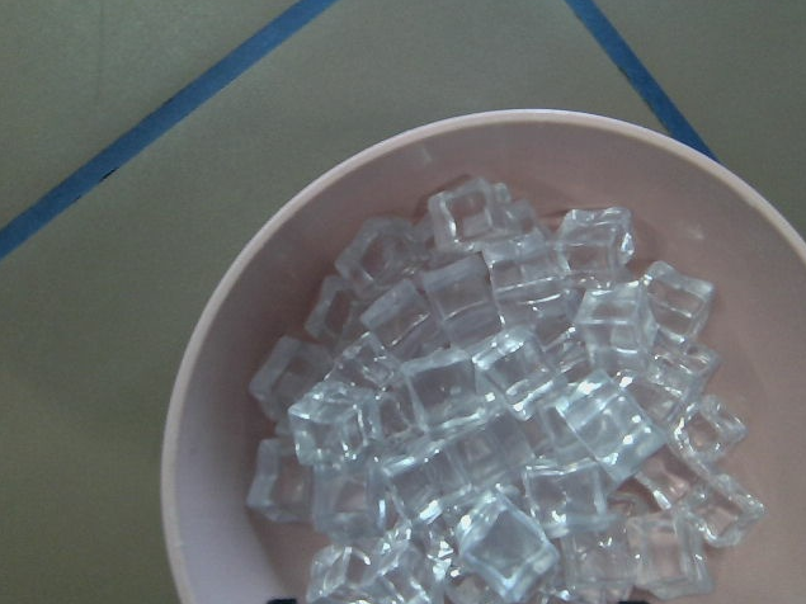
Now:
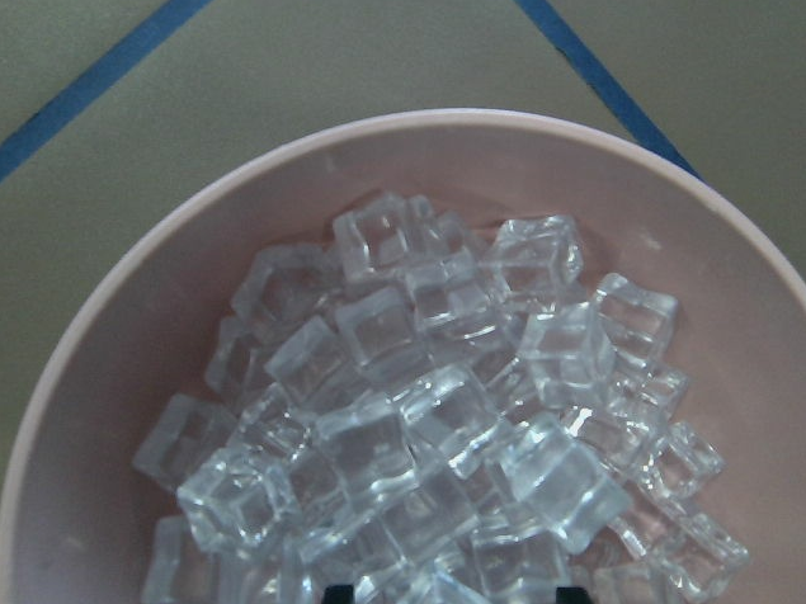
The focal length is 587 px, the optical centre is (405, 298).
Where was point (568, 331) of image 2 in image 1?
[618, 304]
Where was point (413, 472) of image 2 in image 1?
[480, 413]
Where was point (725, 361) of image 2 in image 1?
[753, 340]
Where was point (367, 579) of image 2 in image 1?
[435, 502]
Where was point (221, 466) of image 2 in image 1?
[319, 396]
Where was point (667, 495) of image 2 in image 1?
[694, 455]
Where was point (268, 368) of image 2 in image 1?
[363, 319]
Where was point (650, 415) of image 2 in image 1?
[684, 384]
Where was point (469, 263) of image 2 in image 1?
[538, 241]
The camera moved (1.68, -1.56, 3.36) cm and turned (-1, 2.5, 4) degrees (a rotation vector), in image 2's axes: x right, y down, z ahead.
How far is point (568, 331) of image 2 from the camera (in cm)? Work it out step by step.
Match in image 1: (618, 304)
Lens distortion: small
Without the rotation = (618, 304) rotated by (1, -2.5, -4) degrees = (589, 280)
Parallax in y = 280 − 331 = -51 px
Pixels from centre = 280 − 298 = -18 px
Depth = (focal length × move down − pixels from centre × move ahead) / parallax = (587 × (-1.56) − (-18) × 3.36) / (-51) = (-915.72 − (-60.48)) / (-51) = -855.24 / (-51) = 16.8 cm
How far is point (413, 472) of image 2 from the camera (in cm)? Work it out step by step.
Match in image 1: (480, 413)
Lens distortion: small
Without the rotation = (480, 413) rotated by (1, -2.5, -4) degrees = (461, 397)
Parallax in y = 397 − 472 = -75 px
Pixels from centre = 397 − 298 = 99 px
Depth = (focal length × move down − pixels from centre × move ahead) / parallax = (587 × (-1.56) − 99 × 3.36) / (-75) = (-915.72 − 332.64) / (-75) = -1248.36 / (-75) = 16.6 cm
